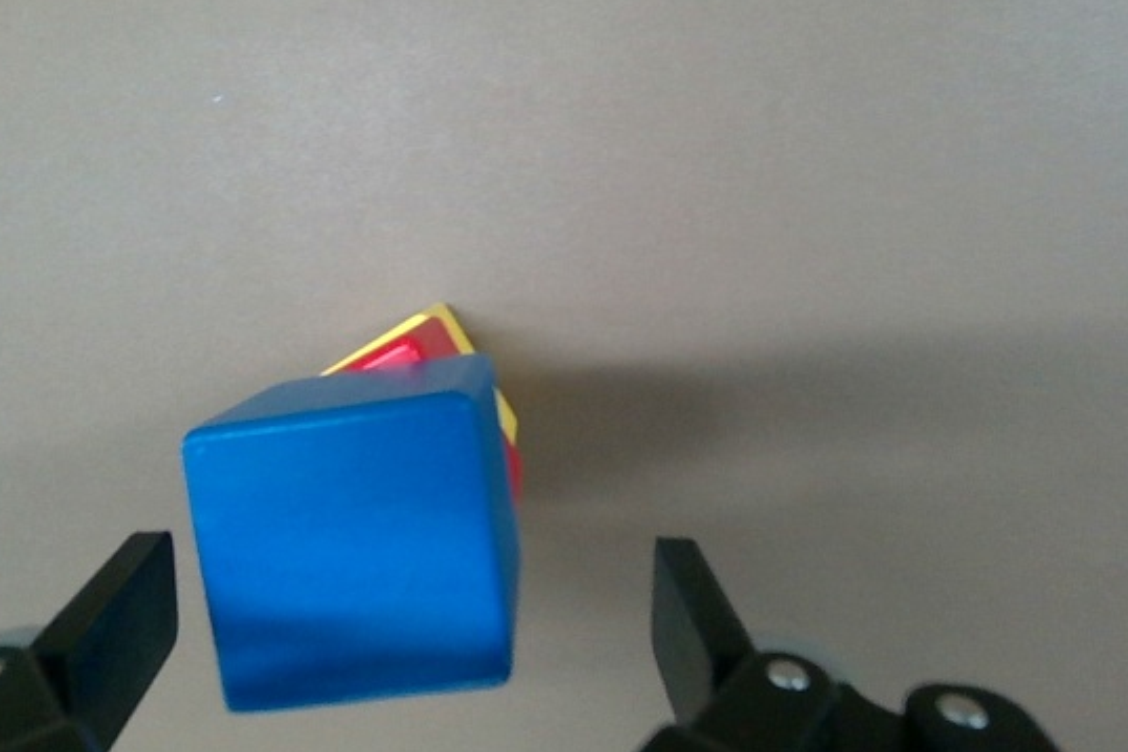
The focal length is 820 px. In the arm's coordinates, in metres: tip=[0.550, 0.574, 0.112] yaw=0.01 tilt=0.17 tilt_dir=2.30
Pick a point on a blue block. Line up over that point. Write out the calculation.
Blue block: at (358, 540)
Where the gripper would land: (424, 557)
Gap right in the picture ≈ -0.006 m
Gap up in the picture ≈ 0.012 m
Picture right, in the arm's axes = (cos(yaw), sin(yaw)) = (cos(0.01), sin(0.01)) = (1.000, 0.010)
Picture up, in the arm's axes = (-sin(yaw), cos(yaw)) = (-0.010, 1.000)
Move = gap right × picture right + gap up × picture up = -0.006 × (1.000, 0.010) + 0.012 × (-0.010, 1.000) = (-0.006, 0.012) m
New position = tip + move = (0.550, 0.574) + (-0.006, 0.012) = (0.544, 0.586) m
Distance to move = √((-0.006)² + 0.012²) = 0.013 m
Lined up to begin with (within 0.02 m)? 0.013 < 0.02, so yes
